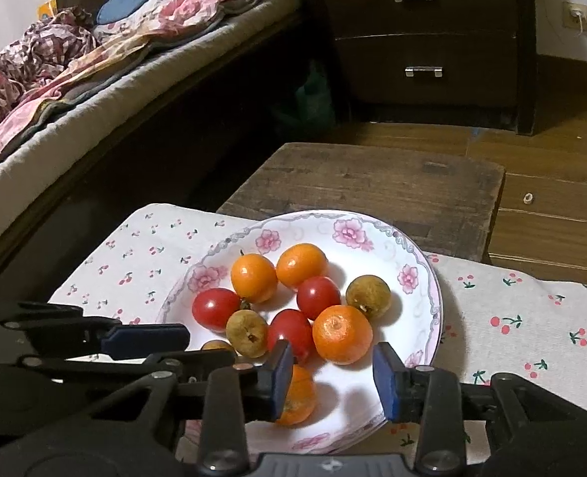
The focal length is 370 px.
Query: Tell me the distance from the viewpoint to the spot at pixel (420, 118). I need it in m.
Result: Around 0.921 meters
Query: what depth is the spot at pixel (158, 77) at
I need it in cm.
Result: Around 51.3 centimeters
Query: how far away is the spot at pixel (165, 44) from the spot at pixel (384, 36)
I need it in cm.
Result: Around 53.2 centimeters
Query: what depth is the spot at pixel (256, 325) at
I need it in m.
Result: Around 0.222 meters
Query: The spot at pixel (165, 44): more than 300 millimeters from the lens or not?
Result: Yes
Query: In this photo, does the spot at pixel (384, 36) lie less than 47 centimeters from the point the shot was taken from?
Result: No
